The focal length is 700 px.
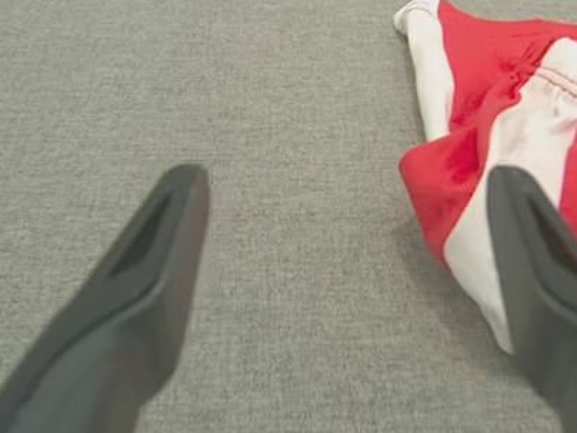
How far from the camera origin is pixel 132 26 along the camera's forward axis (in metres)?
0.33

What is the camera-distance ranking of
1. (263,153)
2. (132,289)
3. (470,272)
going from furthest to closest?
(263,153) > (470,272) > (132,289)

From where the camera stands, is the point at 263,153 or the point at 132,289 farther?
the point at 263,153

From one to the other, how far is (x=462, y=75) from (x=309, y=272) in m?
0.11

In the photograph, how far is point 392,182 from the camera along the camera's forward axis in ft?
0.81

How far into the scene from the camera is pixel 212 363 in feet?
0.65

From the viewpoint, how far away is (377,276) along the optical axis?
0.710 feet

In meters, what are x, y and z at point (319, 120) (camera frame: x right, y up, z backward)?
(0.012, 0.038, -0.271)

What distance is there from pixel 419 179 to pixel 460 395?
6.1cm

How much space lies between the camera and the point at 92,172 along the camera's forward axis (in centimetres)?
24.8

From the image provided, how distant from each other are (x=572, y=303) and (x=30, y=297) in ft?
0.56

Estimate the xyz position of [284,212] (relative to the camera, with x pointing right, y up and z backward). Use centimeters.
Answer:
(-0.1, 0.2, -23.5)

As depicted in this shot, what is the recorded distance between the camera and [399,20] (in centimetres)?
31.9

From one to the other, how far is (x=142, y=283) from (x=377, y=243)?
0.484ft

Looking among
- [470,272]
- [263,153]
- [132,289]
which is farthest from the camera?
[263,153]

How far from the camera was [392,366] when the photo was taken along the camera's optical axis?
19.6 cm

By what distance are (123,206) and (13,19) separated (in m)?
0.15

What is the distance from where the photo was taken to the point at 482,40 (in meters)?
0.29

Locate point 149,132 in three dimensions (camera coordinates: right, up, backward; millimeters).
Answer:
(-52, 32, -265)

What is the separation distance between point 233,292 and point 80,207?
6.3cm

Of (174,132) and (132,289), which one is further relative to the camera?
(174,132)

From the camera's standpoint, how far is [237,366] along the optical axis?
197mm
